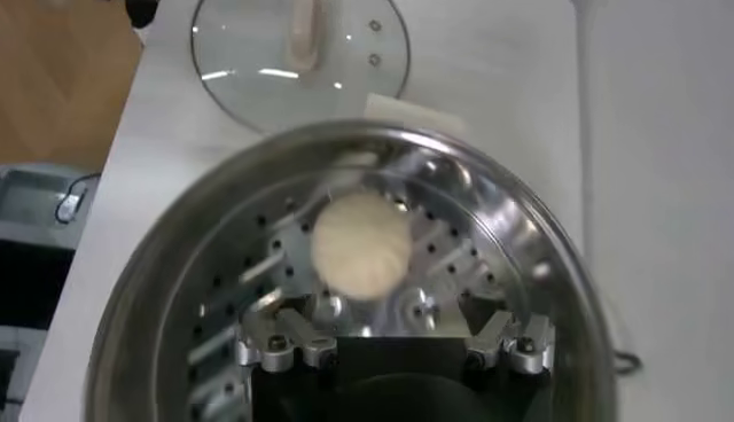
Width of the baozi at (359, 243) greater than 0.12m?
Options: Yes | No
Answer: No
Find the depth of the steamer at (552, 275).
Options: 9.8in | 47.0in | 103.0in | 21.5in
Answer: 9.8in
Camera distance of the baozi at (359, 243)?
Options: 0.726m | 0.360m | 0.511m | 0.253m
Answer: 0.253m
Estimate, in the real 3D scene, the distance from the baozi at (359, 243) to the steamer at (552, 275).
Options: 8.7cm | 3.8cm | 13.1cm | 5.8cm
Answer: 13.1cm
